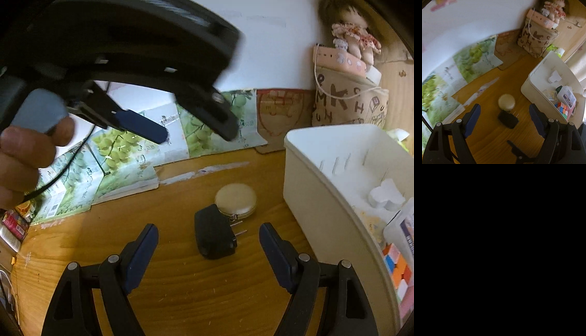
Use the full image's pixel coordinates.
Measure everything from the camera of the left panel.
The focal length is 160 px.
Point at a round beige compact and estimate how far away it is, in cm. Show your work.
Position in the image: (236, 200)
Endpoints: (214, 201), (257, 201)
Size in pixels = 257 - 214 = 43 px
Real size ≈ 5.1 cm
Depth = focal length * real size / size in pixels = 160 * 5.1 / 43 = 19.0 cm
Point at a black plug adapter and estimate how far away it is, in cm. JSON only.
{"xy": [214, 236], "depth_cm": 14.7}
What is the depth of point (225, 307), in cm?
11.4
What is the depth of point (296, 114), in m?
0.310
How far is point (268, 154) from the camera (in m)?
0.266
